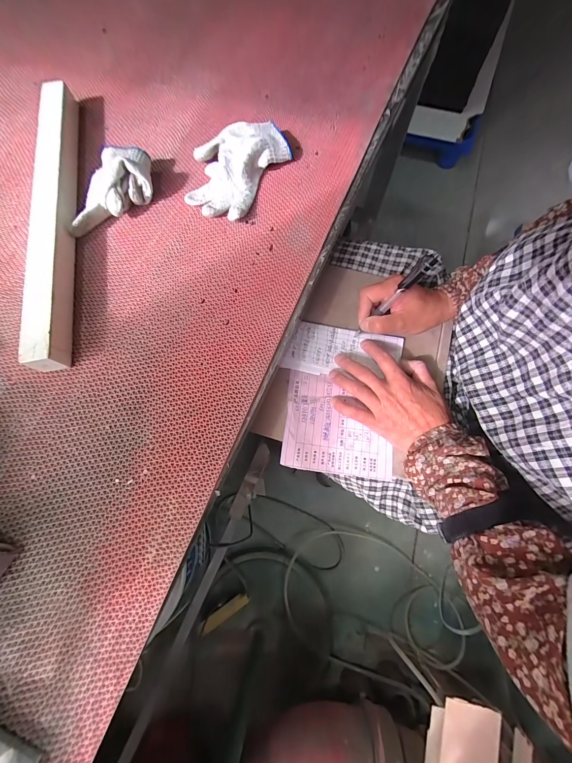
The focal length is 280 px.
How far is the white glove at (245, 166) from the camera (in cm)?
42.0
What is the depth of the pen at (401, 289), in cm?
35.8
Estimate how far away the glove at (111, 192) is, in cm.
40.2
